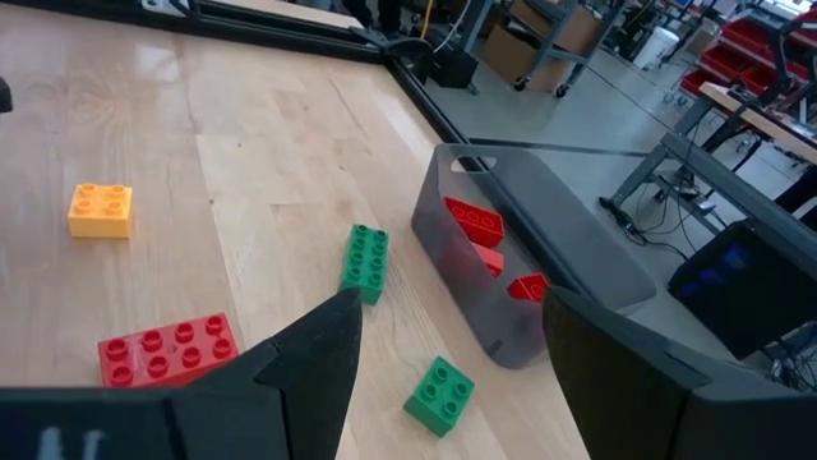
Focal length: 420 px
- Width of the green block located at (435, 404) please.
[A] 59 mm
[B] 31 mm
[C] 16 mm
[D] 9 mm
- B
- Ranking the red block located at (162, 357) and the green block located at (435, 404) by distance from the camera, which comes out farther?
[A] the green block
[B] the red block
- A
